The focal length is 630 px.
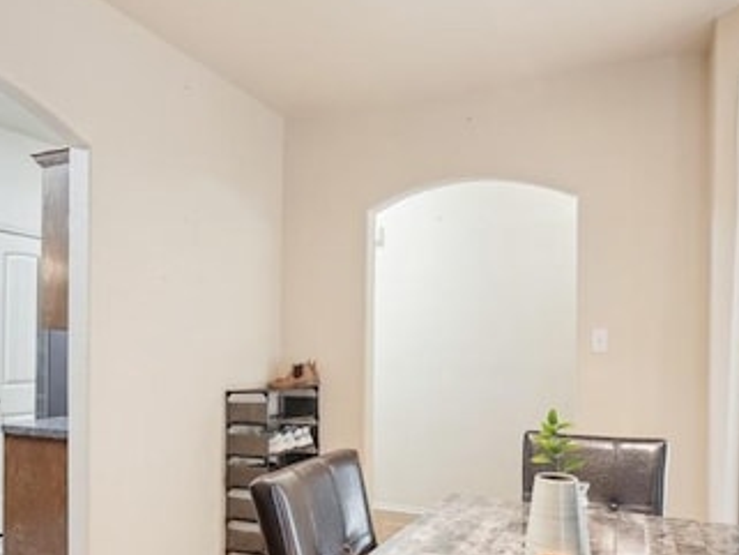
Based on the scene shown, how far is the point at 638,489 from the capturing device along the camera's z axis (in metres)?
2.03

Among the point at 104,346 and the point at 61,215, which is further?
the point at 61,215

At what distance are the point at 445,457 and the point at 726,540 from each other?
295 centimetres

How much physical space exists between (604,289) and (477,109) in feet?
4.10

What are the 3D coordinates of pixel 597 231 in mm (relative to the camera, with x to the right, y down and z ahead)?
(1185, -221, 3294)

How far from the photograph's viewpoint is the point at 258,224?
12.9 ft

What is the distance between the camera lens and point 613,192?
3288mm

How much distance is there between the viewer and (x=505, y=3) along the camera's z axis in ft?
9.19

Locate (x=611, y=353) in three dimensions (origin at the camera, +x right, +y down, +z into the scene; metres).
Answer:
(1.24, 0.40, 3.19)

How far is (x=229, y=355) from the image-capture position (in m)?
3.59

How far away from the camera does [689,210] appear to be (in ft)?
10.2

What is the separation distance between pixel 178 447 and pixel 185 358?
0.46m

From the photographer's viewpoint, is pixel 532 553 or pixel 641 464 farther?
pixel 641 464

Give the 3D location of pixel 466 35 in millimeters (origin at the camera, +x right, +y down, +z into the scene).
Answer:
(454, -1096, 3073)

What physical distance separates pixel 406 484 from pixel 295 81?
2.85 m

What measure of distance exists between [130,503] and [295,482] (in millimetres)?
1700

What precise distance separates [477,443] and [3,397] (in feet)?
10.7

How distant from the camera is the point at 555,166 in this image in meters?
3.45

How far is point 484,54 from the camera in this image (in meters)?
3.25

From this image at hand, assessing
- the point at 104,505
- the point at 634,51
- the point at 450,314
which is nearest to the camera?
the point at 104,505

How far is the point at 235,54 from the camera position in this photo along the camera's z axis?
3.33 meters

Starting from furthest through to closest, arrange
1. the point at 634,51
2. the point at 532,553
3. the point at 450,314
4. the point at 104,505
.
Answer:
the point at 450,314, the point at 634,51, the point at 104,505, the point at 532,553
